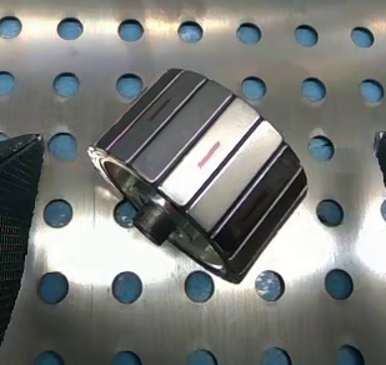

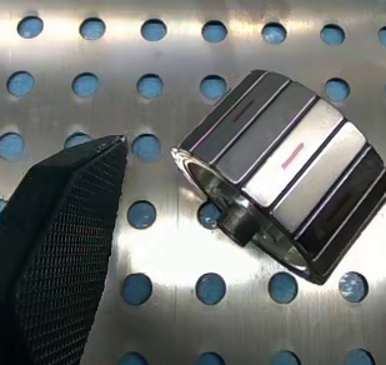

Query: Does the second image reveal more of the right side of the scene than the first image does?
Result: no
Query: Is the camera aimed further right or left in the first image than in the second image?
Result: right
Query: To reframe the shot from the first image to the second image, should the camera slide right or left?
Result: left
